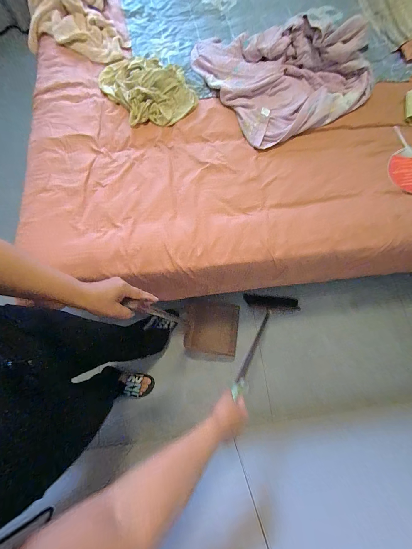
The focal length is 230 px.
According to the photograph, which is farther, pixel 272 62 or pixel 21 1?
pixel 21 1

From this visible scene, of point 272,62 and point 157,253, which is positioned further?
point 272,62

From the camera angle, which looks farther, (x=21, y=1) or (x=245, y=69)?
(x=21, y=1)

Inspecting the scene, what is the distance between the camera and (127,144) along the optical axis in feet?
3.066

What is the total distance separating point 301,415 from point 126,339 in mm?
917

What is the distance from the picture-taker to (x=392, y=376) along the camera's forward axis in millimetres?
1212

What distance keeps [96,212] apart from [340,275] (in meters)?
1.034

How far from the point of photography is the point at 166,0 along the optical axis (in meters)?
1.160

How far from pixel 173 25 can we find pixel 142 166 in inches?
32.31

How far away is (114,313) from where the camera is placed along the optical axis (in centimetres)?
41.9

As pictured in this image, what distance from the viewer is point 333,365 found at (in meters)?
1.169

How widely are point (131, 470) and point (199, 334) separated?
2.784 ft

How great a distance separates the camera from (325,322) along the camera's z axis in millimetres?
1253

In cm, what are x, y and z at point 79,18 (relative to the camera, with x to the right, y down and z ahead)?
(-57.4, -116.4, 106.9)

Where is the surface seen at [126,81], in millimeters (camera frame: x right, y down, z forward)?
(-312, -758, 920)

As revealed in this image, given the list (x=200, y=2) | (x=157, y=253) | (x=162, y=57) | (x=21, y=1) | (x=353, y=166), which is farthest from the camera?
(x=21, y=1)

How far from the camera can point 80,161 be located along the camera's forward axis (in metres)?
0.884

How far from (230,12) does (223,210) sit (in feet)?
3.803

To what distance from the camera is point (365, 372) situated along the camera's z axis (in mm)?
1198

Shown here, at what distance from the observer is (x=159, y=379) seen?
3.851ft

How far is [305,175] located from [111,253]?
764 mm

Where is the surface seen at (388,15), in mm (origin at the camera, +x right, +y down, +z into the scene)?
(912, -1295, 1176)

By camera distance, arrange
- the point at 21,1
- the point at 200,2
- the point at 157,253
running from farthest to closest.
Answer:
the point at 21,1 → the point at 200,2 → the point at 157,253
